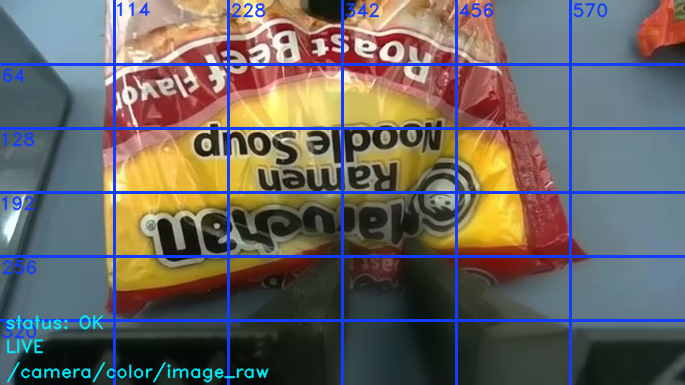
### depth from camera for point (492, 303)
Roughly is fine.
Around 7 cm

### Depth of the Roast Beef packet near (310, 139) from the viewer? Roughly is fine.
Around 9 cm

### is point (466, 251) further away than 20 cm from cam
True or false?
False

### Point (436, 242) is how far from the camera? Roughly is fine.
Around 10 cm

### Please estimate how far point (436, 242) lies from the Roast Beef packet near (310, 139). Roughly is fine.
Around 4 cm

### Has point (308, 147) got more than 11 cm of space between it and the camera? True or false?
False

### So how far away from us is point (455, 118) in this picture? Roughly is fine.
Around 9 cm

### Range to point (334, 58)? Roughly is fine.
Around 9 cm

